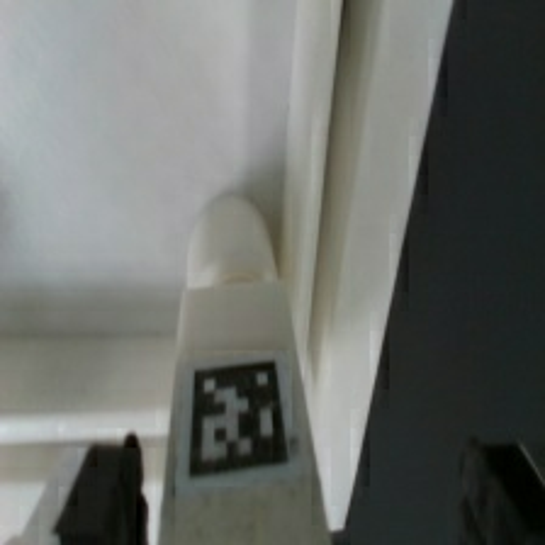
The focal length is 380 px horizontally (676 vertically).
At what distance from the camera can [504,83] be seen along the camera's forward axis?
0.146m

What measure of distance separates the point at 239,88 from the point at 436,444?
15.2 cm

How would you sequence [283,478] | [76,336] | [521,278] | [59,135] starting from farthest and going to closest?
[521,278], [76,336], [59,135], [283,478]

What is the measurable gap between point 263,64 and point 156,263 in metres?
0.057

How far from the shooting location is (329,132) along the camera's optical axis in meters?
0.123

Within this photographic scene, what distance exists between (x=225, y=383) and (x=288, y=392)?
0.016m

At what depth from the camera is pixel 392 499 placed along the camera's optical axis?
214mm

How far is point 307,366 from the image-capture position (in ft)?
0.468

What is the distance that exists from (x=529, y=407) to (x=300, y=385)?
176 mm

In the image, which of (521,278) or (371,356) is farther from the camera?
(521,278)

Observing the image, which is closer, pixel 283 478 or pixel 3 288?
pixel 283 478

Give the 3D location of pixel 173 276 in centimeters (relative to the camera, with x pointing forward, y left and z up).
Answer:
(14.6, 3.9, -0.2)

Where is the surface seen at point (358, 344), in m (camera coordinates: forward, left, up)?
(0.134, -0.029, -0.015)

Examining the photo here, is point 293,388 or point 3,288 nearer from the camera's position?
point 293,388

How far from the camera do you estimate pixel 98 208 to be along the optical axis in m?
0.133

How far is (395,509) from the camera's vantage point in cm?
21.6

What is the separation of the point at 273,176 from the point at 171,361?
5.7cm

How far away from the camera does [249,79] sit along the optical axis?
0.416ft

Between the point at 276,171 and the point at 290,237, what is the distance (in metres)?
0.015

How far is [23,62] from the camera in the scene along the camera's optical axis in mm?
115

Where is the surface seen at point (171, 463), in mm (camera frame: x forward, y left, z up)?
(84, 23, -24)

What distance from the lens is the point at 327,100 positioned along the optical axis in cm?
11.2

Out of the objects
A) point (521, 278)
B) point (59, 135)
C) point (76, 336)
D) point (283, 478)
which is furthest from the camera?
point (521, 278)
